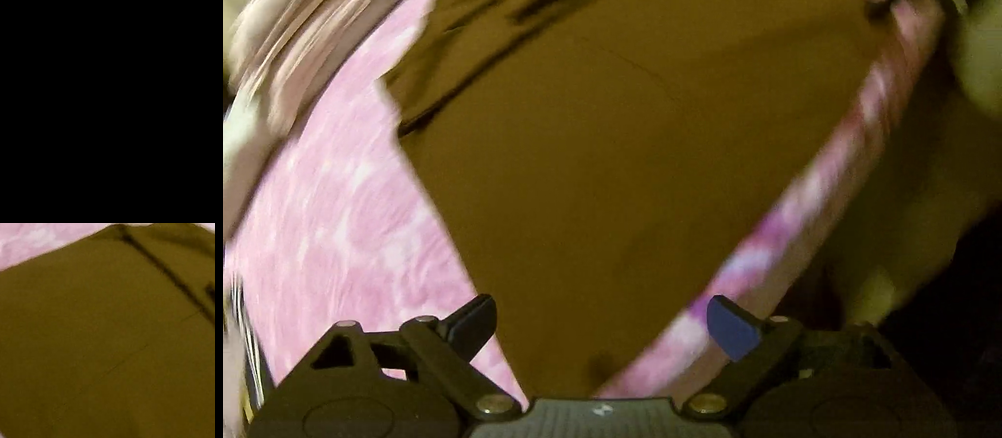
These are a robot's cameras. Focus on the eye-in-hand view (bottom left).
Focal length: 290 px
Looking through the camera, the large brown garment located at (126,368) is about 308 millimeters away.
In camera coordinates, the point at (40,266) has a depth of 409 millimeters.
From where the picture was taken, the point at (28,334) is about 325 millimeters away.
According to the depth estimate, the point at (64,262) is 420 millimeters from the camera.
